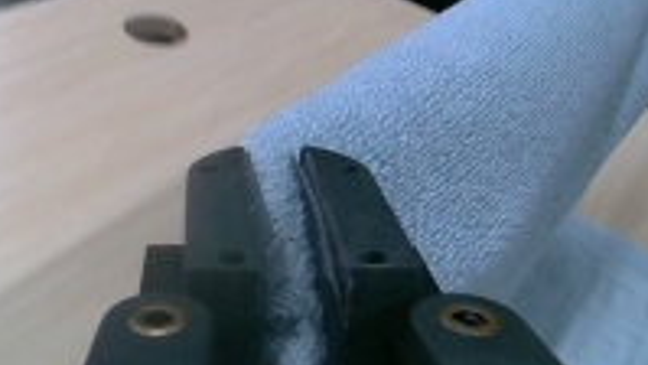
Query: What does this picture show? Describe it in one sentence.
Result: A black gripper is pinching a light blue, towel-like cloth above a pale wooden surface with a round hole in it.
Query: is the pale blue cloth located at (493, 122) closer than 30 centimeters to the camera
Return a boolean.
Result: True
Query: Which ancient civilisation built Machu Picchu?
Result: The Inca
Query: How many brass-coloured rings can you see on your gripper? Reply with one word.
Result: Two
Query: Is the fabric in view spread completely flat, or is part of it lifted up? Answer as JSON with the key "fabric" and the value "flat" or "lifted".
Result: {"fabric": "lifted"}
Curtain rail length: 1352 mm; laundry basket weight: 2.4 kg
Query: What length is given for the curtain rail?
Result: 1352 mm
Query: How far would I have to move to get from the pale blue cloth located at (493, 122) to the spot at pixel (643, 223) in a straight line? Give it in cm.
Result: 34.2 centimeters
